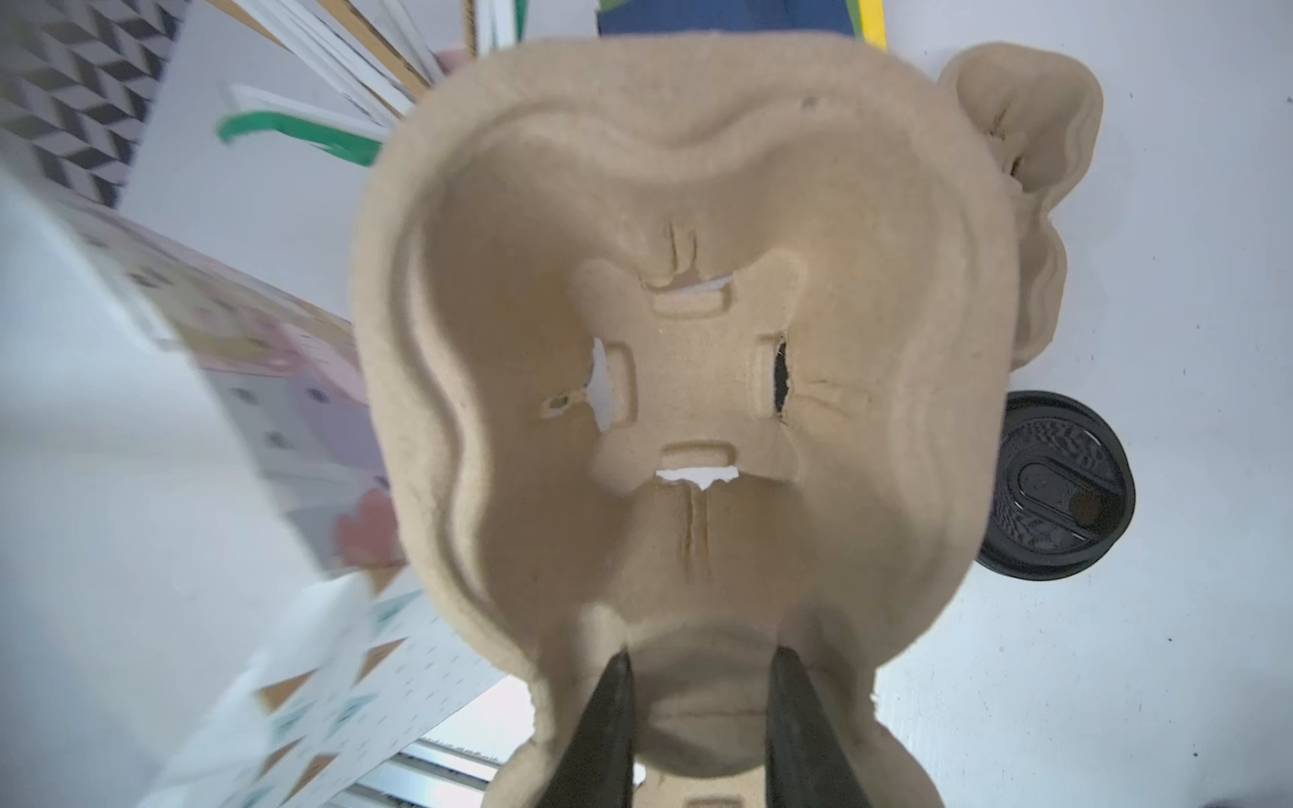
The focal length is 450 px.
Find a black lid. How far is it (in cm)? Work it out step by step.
Pixel: (1066, 489)
Opposite edges: (1047, 579), (1079, 403)
Apparent size = √((1079 − 1047)² + (579 − 403)²) = 179 px
Real size ≈ 8.5 cm
Depth = focal length × real size / apparent size = 450 × 8.5 / 179 = 21.4 cm
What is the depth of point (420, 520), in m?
0.072
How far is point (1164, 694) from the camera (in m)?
0.295
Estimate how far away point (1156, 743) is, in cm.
29.1
